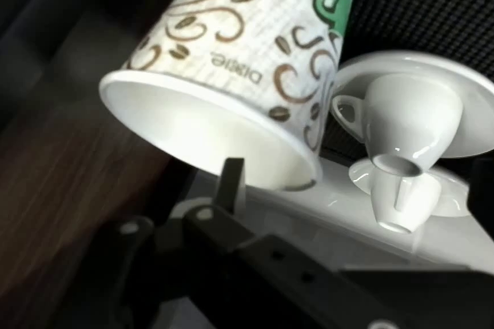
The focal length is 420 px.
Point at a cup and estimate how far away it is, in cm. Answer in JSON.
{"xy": [244, 26], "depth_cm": 14.2}
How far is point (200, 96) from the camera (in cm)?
12.9
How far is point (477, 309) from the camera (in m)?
0.083
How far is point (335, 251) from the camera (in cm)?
48.5
